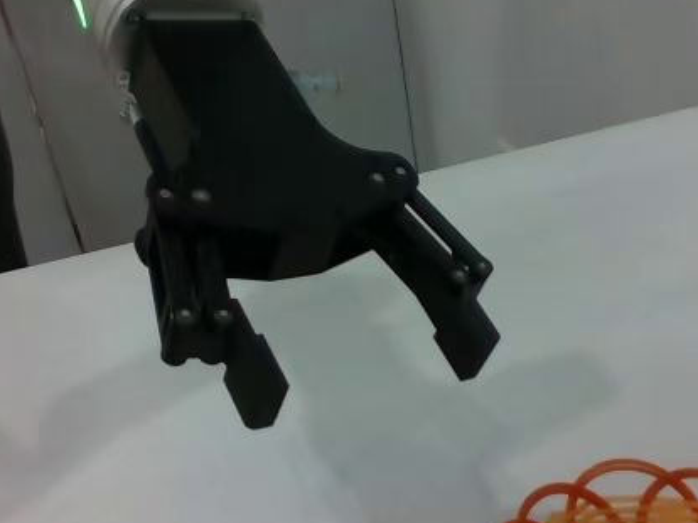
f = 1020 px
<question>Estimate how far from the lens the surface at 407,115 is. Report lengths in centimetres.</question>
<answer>~235.3 cm</answer>
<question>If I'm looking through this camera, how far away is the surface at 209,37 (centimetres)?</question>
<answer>~33.3 cm</answer>
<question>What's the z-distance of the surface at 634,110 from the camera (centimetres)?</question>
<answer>~125.0 cm</answer>
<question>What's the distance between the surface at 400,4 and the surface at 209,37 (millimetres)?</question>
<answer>~2001 mm</answer>
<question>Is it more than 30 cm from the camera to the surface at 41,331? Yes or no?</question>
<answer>Yes</answer>
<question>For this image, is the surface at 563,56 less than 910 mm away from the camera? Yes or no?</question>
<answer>No</answer>
